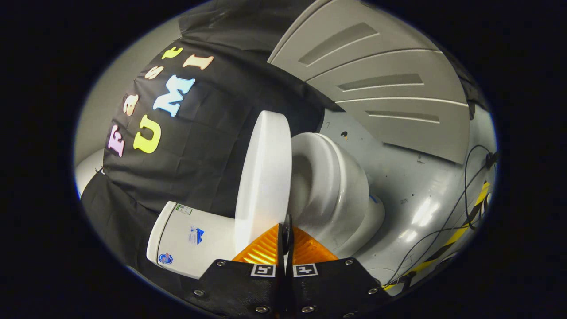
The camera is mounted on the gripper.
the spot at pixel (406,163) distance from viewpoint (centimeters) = 38.7
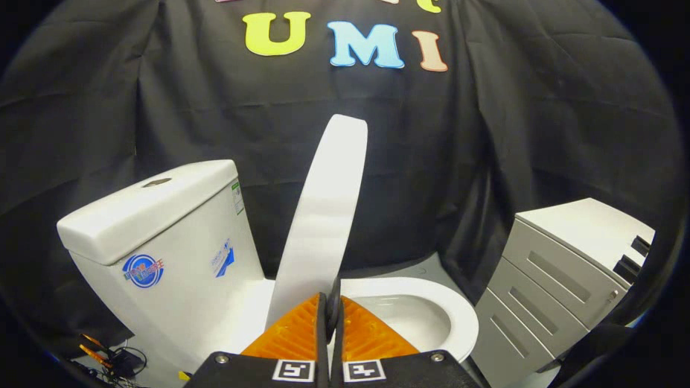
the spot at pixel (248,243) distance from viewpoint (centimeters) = 47.2
